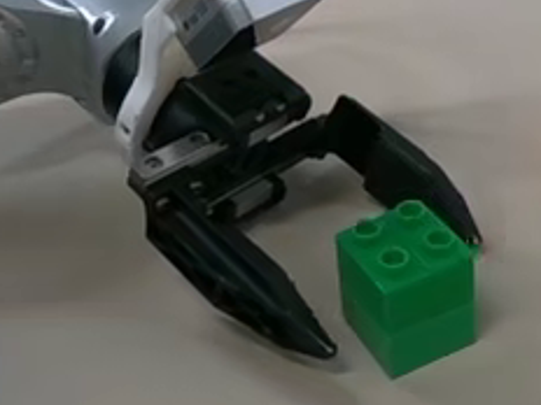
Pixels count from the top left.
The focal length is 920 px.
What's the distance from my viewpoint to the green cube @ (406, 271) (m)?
Somewhere near 0.269 m.
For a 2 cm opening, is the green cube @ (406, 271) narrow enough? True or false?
false
